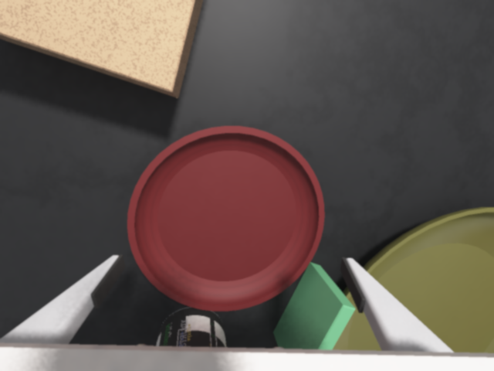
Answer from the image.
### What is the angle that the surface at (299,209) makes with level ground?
26 degrees.

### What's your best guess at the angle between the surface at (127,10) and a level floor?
0 degrees.

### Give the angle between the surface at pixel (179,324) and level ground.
90 degrees.

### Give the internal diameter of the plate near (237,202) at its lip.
13 centimetres.

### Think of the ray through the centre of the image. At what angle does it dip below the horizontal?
72 degrees.

